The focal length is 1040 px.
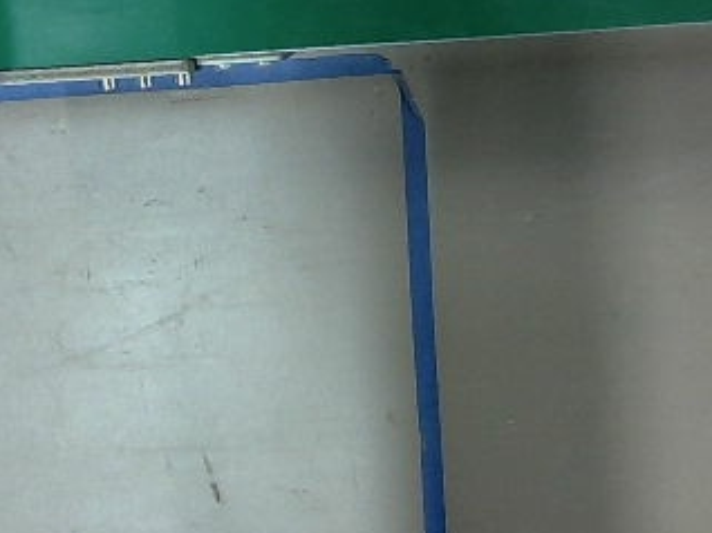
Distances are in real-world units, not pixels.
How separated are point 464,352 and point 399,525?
0.294 ft

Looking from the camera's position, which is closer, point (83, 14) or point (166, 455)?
point (83, 14)

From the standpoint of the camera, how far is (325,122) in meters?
0.46

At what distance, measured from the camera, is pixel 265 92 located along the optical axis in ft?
1.49

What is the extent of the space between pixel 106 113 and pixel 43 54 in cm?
7.8

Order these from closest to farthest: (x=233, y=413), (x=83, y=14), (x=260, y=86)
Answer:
(x=83, y=14)
(x=260, y=86)
(x=233, y=413)

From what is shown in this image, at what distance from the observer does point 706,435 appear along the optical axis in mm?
498

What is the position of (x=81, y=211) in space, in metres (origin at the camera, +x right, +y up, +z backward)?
(-0.124, 0.025, -0.464)

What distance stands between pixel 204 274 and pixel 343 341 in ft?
0.23

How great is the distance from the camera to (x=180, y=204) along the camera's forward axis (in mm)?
465

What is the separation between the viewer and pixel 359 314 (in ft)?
1.57

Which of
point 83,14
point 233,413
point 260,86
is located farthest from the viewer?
point 233,413

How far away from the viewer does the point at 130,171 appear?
1.511 feet

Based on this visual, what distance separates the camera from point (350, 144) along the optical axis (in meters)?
0.46

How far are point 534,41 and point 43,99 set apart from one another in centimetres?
21.8

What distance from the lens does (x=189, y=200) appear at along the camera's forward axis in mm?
465

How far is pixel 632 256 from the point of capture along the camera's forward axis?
18.77 inches

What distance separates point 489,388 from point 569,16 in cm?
18.5

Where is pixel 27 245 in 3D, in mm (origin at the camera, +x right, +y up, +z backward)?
(-149, 10, -467)

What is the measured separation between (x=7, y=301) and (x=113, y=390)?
0.06 metres

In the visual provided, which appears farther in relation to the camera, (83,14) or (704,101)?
(704,101)

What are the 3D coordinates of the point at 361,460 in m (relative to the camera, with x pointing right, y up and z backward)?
(0.002, -0.091, -0.495)

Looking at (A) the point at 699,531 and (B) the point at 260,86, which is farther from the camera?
(A) the point at 699,531
